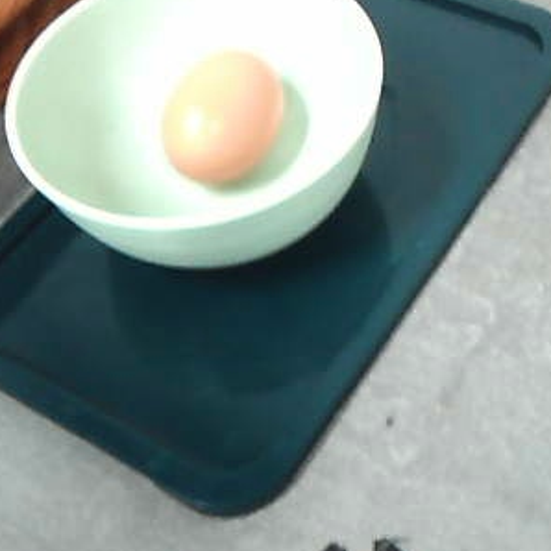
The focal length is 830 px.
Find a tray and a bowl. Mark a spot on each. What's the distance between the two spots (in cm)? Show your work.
Tray: at (204, 376), depth ≈ 30.5 cm
Bowl: at (93, 84), depth ≈ 32.5 cm
Offset across the image ≈ 12.2 cm
Depth offset = 32.5 - 30.5 = 2.0 cm
Distance = √(offset across the image² + depth offset²) = √(12.2² + 2.0²) = 12.4 cm
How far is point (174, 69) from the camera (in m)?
0.344
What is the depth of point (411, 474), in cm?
28.5
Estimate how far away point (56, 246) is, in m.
0.341
